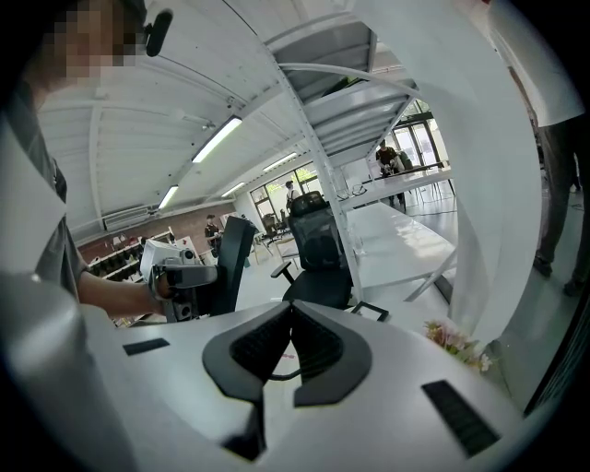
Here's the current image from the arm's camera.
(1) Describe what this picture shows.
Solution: A fisheye view past dark gripper jaws shows a bright workshop-like room with a black chair, white tables and shelving, ceiling lights and several people.
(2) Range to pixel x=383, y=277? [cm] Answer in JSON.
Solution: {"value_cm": 58.3}
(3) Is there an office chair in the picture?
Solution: Yes, there is a black office chair in the room.
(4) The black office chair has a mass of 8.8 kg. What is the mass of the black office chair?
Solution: The black office chair has a mass of 8.8 kg.
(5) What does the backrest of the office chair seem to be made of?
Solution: Black mesh fabric
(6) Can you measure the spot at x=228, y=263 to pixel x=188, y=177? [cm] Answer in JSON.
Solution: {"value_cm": 321.5}
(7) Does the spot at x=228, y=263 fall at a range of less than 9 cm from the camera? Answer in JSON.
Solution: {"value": false}
